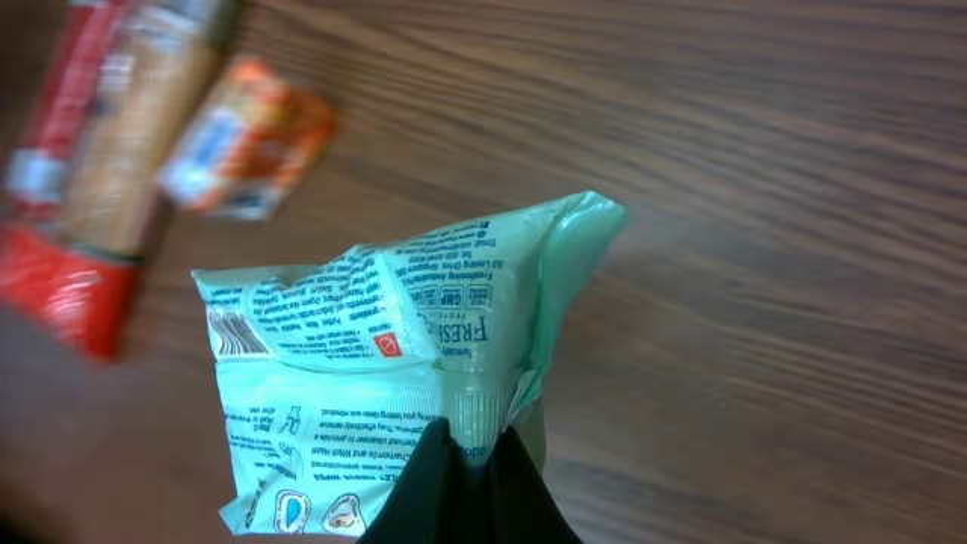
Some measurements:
Width across the small orange plastic packet at (257, 138), please. Answer in m.

0.055 meters

For this image, determine the depth of the small orange plastic packet at (257, 138). Answer in m.

0.223 meters

